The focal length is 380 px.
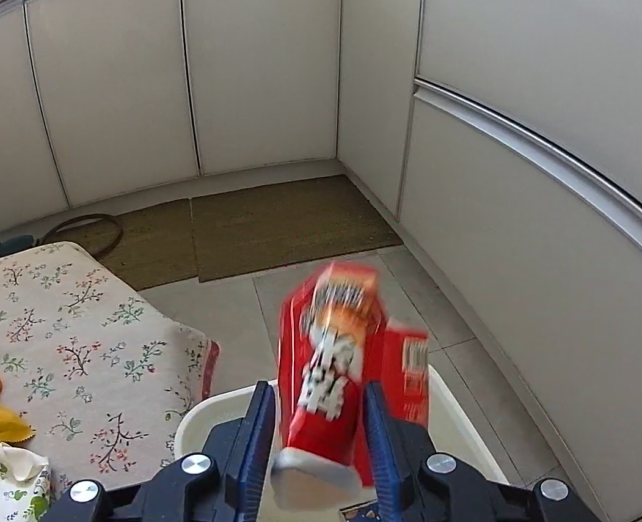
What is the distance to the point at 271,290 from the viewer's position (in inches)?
30.39

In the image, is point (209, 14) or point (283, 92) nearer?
point (209, 14)

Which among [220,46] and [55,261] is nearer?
[55,261]

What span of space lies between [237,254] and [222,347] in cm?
27.3

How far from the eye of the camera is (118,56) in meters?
0.728

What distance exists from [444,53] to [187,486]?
646 millimetres

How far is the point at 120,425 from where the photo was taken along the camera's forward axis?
0.832 ft

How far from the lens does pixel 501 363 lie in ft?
1.865

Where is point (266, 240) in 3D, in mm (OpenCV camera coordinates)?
(-132, -51, 909)

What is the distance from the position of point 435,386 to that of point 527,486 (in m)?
0.350

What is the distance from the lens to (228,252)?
0.873m

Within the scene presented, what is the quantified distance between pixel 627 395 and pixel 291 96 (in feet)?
3.205

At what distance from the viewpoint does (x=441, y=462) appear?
7.2 centimetres

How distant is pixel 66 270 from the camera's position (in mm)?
413

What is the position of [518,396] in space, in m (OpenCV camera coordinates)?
(0.331, 0.218, 0.537)

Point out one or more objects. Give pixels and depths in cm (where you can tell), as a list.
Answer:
- white bin (473,447): 24.7 cm
- red noodle cup (339,374)

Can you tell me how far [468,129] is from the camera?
52.3 cm
